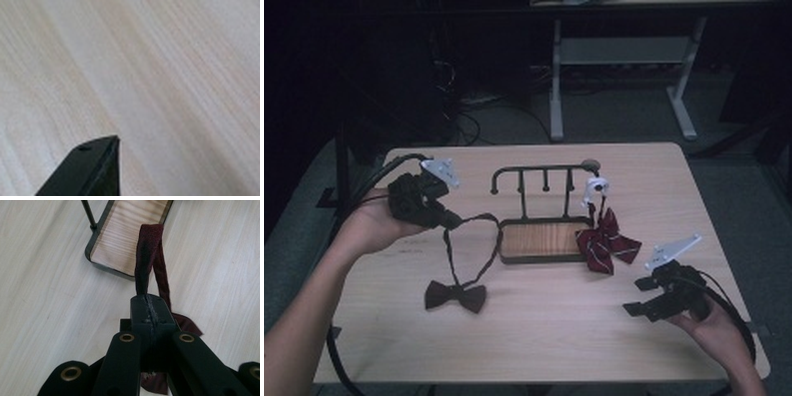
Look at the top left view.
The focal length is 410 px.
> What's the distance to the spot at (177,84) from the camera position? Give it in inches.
6.5
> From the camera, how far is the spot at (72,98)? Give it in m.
0.177
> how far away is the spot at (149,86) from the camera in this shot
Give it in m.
0.169
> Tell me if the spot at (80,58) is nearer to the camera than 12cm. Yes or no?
No
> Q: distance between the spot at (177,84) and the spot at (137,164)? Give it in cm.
3.6
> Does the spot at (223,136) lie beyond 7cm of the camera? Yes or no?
Yes
